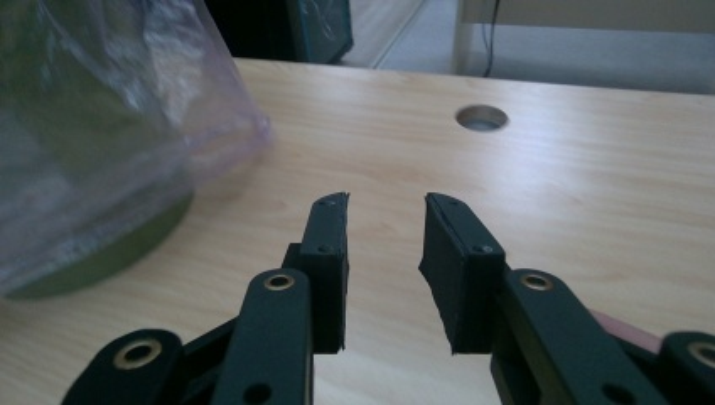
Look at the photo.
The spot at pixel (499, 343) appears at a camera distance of 2.9 inches.
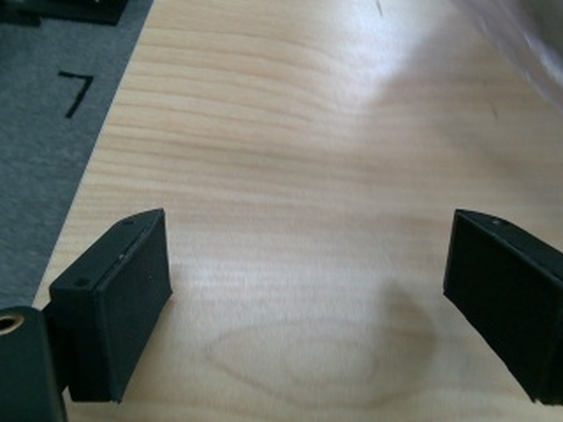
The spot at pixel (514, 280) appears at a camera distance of 2.9 inches.
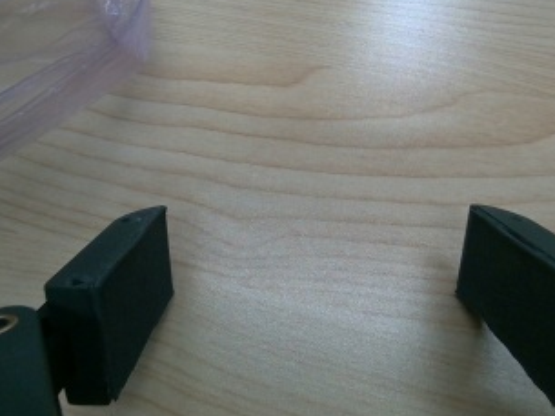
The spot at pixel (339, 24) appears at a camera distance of 6.1 inches.
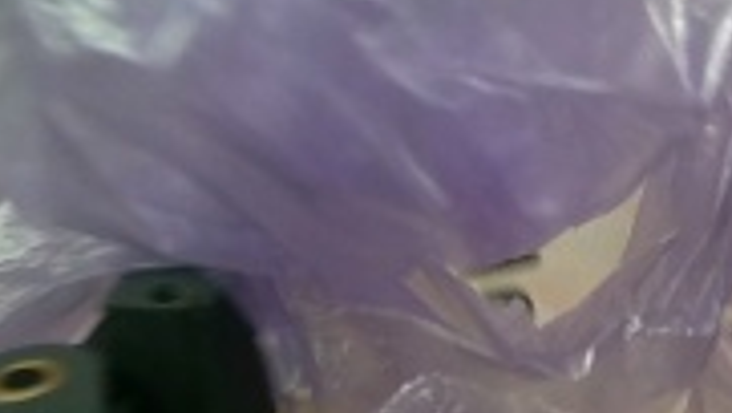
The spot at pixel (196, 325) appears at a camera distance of 3.4 inches.
